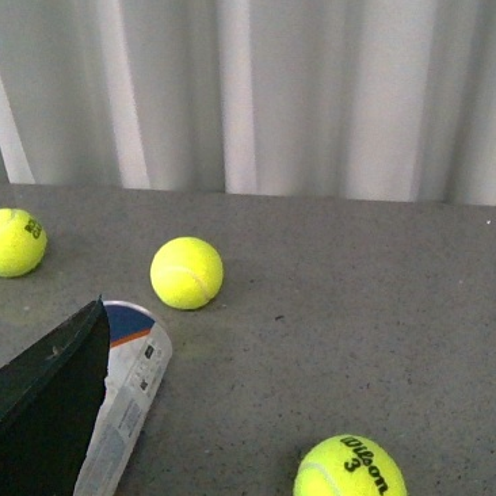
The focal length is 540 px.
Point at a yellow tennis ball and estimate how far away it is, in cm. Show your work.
Pixel: (348, 477)
Endpoints: (297, 476), (401, 476)
Span in pixels = 401 - 297 = 104 px
Actual span ≈ 6.1 cm
Depth = focal length · actual span / span in pixels = 540 · 6.1 / 104 = 31.7 cm
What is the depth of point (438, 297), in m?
0.537
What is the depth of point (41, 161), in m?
0.712
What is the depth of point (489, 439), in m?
0.399
